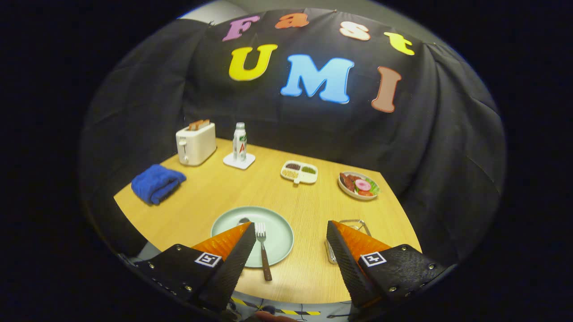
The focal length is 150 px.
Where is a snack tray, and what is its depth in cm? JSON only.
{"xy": [299, 172], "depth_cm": 64.5}
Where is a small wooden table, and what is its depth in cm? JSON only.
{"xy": [309, 268], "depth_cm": 25.3}
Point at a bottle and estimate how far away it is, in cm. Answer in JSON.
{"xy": [240, 141], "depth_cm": 60.1}
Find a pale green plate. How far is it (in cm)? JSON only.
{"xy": [280, 232], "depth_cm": 34.1}
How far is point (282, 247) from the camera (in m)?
0.30
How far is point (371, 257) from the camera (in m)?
0.06
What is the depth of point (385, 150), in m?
0.72
